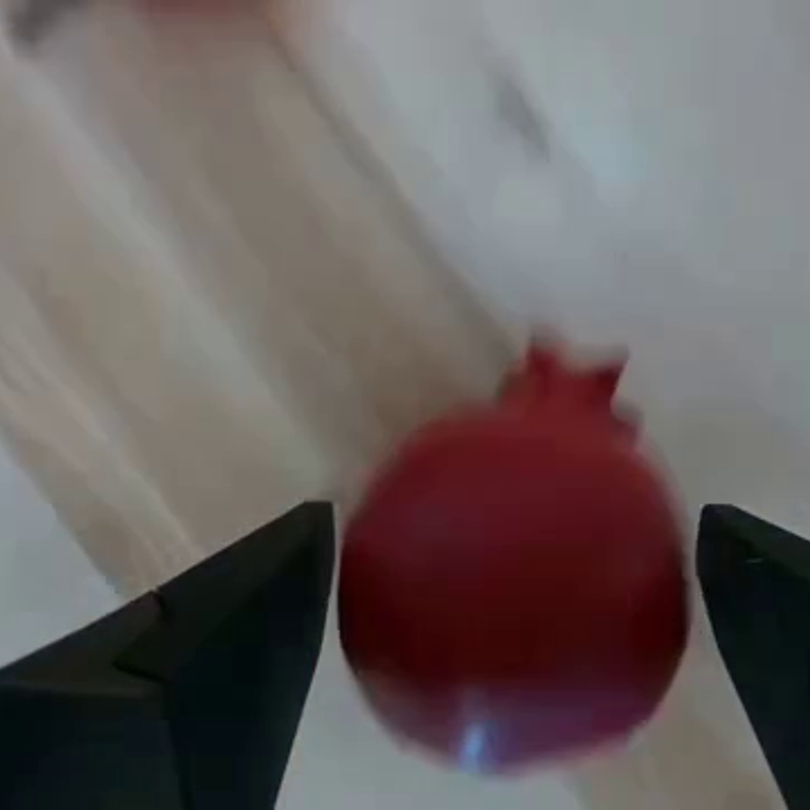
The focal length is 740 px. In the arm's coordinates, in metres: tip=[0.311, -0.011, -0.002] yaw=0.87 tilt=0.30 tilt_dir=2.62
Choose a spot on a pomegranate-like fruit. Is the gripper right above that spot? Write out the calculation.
Pomegranate-like fruit: at (511, 581)
Spot straight below the gripper: (521, 533)
Gap right in the picture ≈ -0.003 m
Gap up in the picture ≈ 0.000 m
Picture right, in the arm's axes = (cos(yaw), sin(yaw)) = (cos(0.87), sin(0.87)) = (0.645, 0.764)
Picture up, in the arm's axes = (-sin(yaw), cos(yaw)) = (-0.764, 0.645)
Move = gap right × picture right + gap up × picture up = -0.003 × (0.645, 0.764) + 0.000 × (-0.764, 0.645) = (-0.002, -0.002) m
Target = tip + move = (0.311, -0.011) + (-0.002, -0.002) = (0.309, -0.013) m
Length of the move = √((-0.002)² + (-0.002)²) = 0.003 m
Lined up (within 0.02 m)? 0.003 < 0.02, so yes
